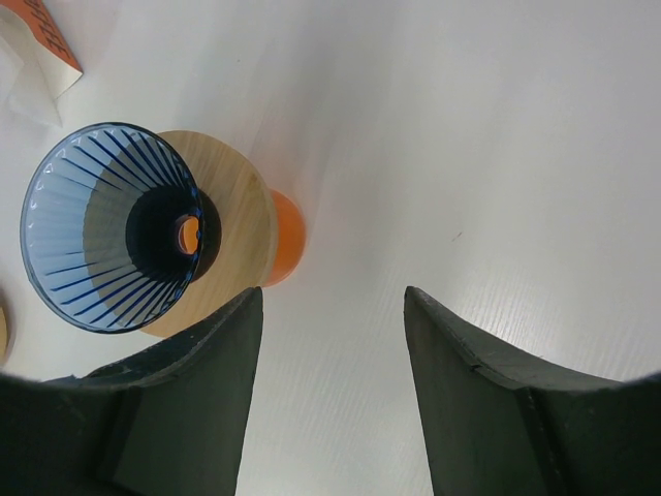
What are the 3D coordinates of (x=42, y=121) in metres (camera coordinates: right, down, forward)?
(-0.307, -0.136, 0.419)

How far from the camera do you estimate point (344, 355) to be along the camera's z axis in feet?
1.162

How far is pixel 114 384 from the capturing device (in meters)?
0.065

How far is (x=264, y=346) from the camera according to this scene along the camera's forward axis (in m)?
0.368

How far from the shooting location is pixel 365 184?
0.354 metres

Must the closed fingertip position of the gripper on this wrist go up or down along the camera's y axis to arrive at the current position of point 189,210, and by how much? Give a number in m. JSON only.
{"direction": "up", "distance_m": 0.042}

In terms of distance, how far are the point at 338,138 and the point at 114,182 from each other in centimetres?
20.0

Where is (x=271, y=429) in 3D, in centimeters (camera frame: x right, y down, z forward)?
(-5.8, 16.2, 36.6)

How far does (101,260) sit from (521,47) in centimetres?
35.0

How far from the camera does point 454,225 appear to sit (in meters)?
0.339

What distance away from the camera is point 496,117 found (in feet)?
1.098

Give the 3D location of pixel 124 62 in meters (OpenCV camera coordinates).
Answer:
(-0.213, -0.190, 0.404)

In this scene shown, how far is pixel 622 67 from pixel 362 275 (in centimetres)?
26.7

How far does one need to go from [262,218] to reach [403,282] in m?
0.163

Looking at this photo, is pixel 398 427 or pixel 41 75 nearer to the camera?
pixel 398 427

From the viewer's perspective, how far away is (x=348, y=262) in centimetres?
35.5

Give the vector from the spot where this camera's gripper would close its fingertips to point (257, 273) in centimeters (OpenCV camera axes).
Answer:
(-4.2, -0.4, 7.4)

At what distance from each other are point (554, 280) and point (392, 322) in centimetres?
13.5

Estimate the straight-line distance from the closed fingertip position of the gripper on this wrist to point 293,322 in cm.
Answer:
22.2

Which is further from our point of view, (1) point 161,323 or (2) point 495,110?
(2) point 495,110

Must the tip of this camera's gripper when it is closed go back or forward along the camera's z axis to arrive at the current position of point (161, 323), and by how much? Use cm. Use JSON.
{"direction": "forward", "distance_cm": 8.4}

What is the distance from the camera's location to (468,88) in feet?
1.114

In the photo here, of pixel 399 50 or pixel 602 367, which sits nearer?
pixel 602 367

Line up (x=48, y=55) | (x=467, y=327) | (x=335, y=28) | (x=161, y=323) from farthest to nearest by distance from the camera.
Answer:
(x=48, y=55) > (x=335, y=28) > (x=161, y=323) > (x=467, y=327)

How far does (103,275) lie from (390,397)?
0.244 m

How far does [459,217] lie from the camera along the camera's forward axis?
338mm

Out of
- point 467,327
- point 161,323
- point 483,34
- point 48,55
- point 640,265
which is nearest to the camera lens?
point 467,327
